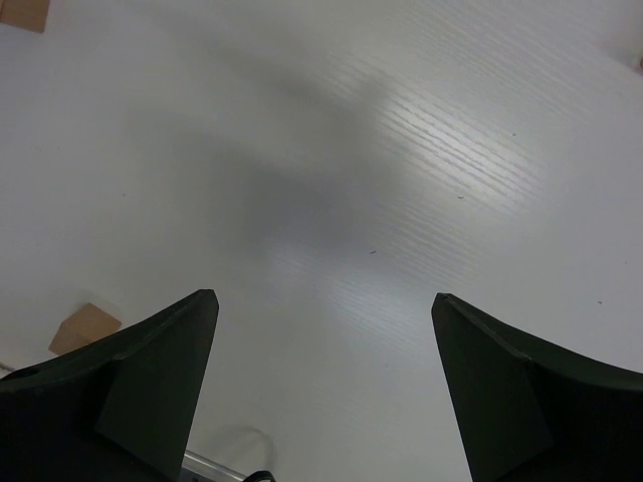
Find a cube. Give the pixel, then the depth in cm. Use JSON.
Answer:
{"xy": [85, 326], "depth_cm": 28.3}

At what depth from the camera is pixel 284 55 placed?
0.767 ft

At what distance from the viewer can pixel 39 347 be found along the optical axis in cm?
31.8

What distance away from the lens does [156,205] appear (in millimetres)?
271

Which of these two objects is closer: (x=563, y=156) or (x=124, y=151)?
(x=563, y=156)

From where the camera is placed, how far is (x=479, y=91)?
0.23 meters

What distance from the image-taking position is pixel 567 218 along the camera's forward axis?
0.823 ft

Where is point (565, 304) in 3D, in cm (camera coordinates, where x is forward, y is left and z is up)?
(27.0, -16.3, -4.1)

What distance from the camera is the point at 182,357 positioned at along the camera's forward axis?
115 millimetres

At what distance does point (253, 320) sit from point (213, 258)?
0.181 feet

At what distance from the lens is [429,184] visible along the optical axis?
25.1 centimetres

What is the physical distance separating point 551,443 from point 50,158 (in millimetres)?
317

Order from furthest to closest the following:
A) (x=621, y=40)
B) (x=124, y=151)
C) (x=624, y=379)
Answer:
(x=124, y=151)
(x=621, y=40)
(x=624, y=379)

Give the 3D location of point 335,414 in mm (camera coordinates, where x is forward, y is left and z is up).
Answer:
(316, -5, -135)

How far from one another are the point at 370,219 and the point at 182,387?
6.81 inches

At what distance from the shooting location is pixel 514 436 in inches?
3.34

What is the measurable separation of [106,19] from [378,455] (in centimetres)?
36.8

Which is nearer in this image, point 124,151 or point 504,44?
point 504,44
